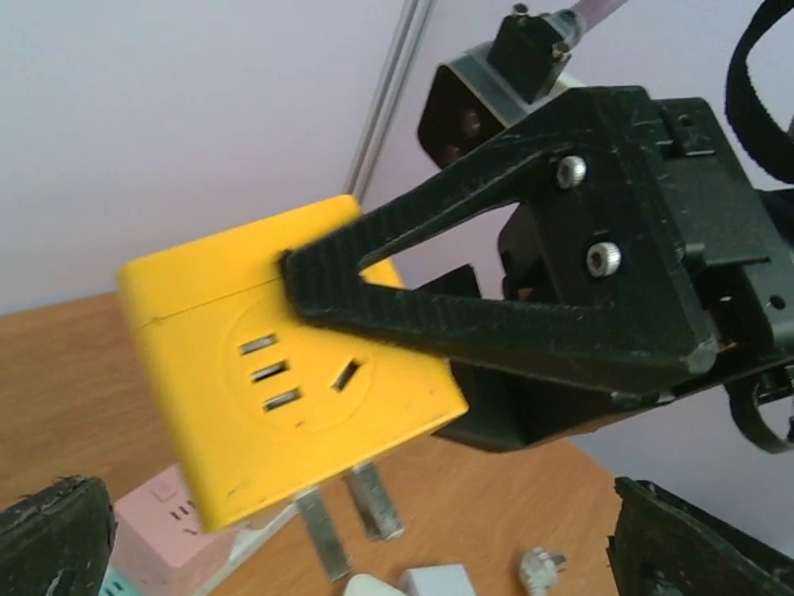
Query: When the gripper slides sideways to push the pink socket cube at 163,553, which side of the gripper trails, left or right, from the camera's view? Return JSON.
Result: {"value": "right"}
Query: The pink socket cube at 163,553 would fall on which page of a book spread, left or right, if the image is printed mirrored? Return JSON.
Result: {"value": "right"}
